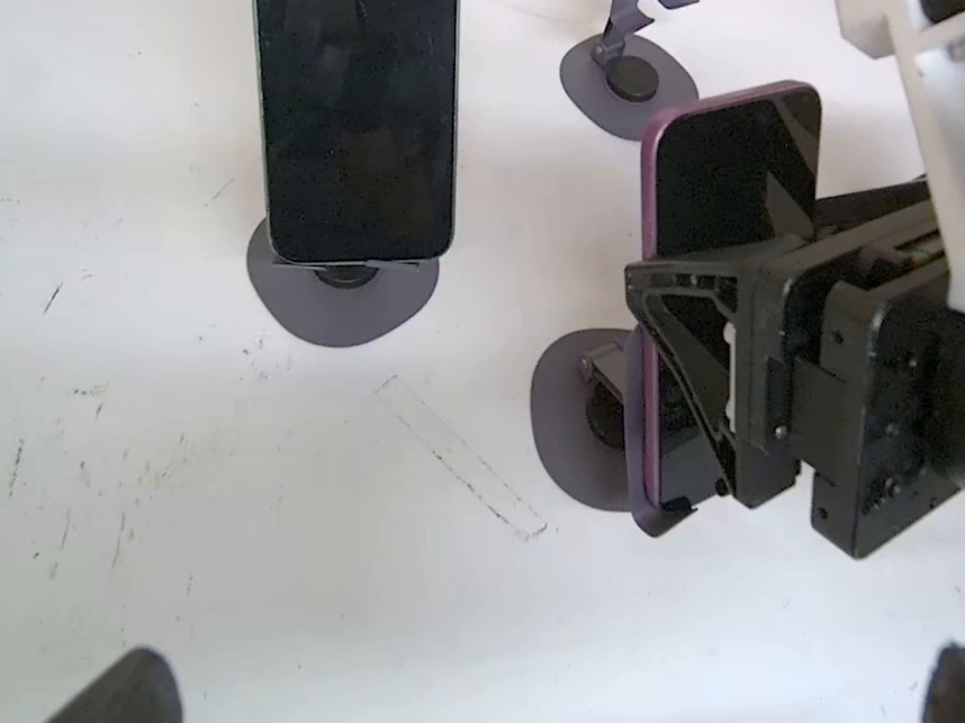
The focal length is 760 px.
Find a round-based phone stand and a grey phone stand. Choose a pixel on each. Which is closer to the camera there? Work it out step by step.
Round-based phone stand: pixel (344, 304), depth ≈ 34.4 cm
Grey phone stand: pixel (621, 79), depth ≈ 45.5 cm
Comparison: 34.4 < 45.5
Answer: round-based phone stand
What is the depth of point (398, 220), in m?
0.295
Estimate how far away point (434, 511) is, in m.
0.307
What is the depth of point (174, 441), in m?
0.300
